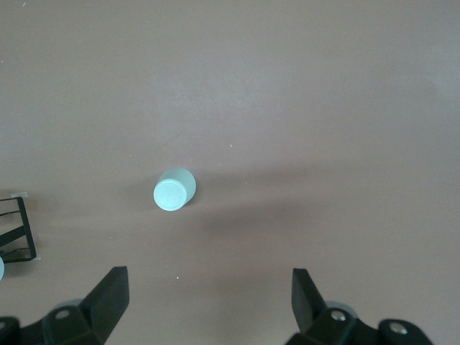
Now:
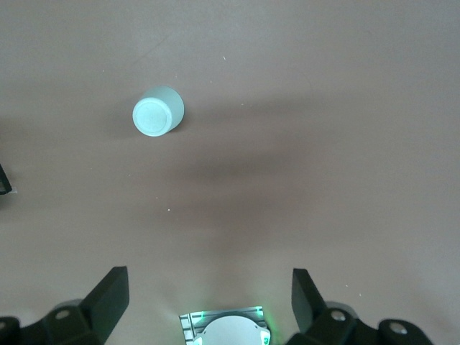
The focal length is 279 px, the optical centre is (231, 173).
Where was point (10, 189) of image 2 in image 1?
[35, 256]
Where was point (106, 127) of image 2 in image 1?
[128, 201]
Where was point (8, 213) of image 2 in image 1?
[29, 279]
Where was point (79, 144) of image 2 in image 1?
[103, 216]
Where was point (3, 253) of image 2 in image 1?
hidden
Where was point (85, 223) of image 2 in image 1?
hidden
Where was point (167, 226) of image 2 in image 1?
[175, 294]
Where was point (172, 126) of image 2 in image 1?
[186, 201]
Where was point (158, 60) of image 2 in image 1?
[176, 147]
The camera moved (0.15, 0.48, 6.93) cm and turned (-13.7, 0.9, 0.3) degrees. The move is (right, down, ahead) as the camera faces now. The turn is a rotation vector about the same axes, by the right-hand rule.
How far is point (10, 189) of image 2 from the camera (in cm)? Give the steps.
Same point in image 1: (35, 256)
Lens distortion: small
Without the rotation = (35, 256) rotated by (13.7, -0.9, -0.3) degrees = (37, 188)
Shift in x = 37 − 10 = 27 px
Pixels from centre = 37 − 231 = -194 px
Depth = (focal length × move right − pixels from centre × move ahead) / shift = (279 × 0.15 − (-194) × 6.93) / 27 = (41.85 − (-1344.42)) / 27 = 1386.27 / 27 = 51.3 cm
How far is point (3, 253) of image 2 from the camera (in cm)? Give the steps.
Same point in image 1: hidden, so can't triangulate
Depth by eye ≈ 57.0 cm
